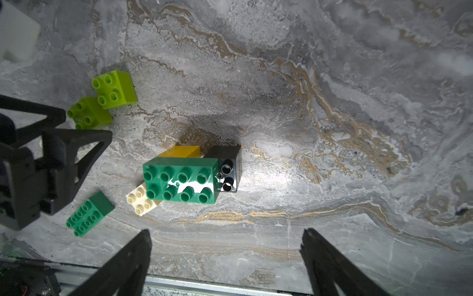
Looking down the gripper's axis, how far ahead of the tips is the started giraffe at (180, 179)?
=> 4.5cm
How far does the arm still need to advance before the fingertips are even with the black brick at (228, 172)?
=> 5.8cm
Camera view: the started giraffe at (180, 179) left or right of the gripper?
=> Left
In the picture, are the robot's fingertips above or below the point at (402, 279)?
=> Above
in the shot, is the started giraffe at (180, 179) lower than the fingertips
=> No
